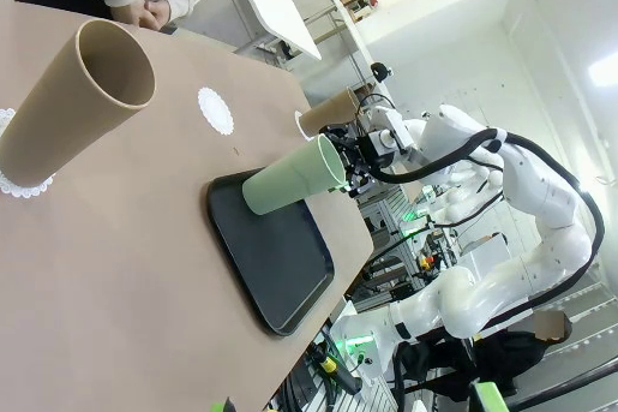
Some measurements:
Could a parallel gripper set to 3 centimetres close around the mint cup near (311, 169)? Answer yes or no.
No.
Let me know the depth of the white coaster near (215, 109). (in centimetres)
About 73 centimetres.
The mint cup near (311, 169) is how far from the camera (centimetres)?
The camera is 65 centimetres from the mint cup near (311, 169).
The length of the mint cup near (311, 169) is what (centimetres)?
It's 17 centimetres long.
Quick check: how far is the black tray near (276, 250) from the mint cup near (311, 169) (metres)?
Estimated: 0.17 metres.
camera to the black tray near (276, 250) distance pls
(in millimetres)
740 millimetres.
